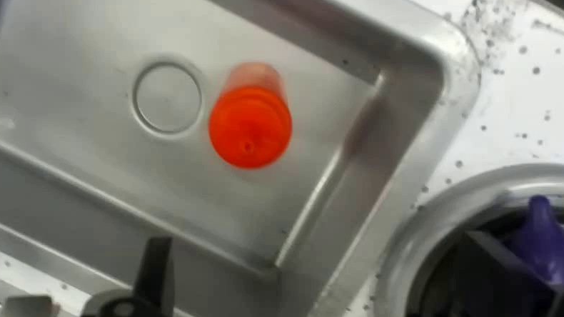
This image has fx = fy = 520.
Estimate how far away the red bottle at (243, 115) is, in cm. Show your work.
Actual size ≈ 3.1 cm
Endpoints: (210, 115), (290, 115)
Size in pixels = 290 - 210 = 80 px
Depth = focal length * actual size / size in pixels = 520 * 3.1 / 80 = 20.1 cm
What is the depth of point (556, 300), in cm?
12.0
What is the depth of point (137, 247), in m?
0.27
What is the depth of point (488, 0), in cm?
20.9
